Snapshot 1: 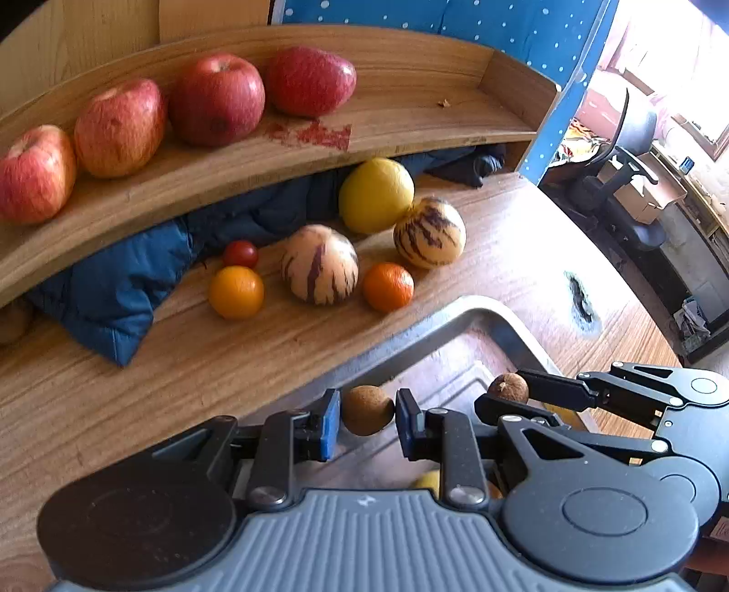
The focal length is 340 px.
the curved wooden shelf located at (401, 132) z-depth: 9.6 inches
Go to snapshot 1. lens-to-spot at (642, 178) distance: 42.7 inches
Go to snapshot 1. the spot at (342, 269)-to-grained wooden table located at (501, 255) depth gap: 3.5 inches
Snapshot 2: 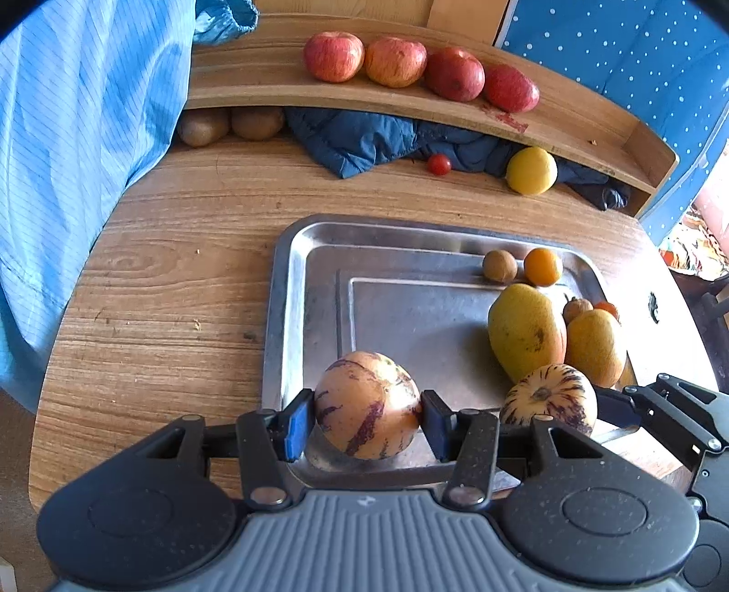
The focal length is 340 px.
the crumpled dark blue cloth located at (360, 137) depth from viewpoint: 11.5 inches
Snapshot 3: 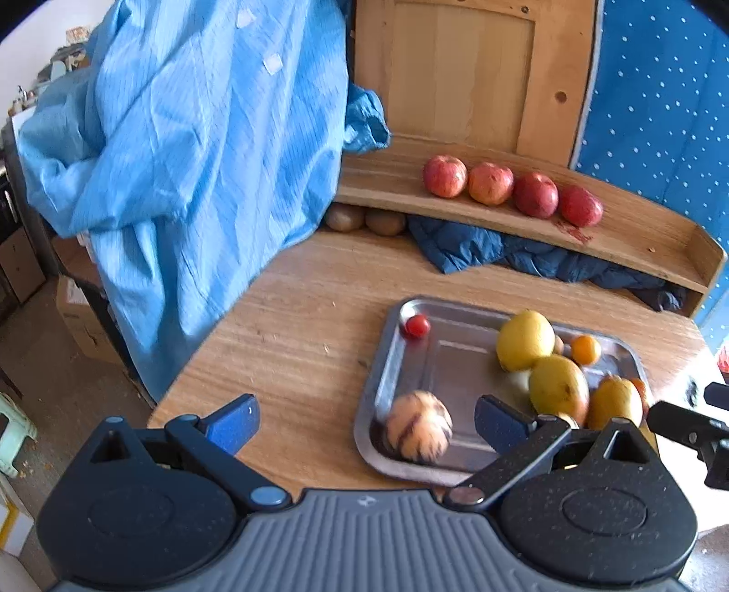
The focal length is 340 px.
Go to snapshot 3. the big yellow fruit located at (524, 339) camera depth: 11.0 inches
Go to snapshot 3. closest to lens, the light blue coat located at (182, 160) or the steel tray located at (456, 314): the light blue coat
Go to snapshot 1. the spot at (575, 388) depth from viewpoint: 6.4 inches
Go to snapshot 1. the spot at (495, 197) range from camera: 13.3 inches
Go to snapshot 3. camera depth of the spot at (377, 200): 16.9 inches
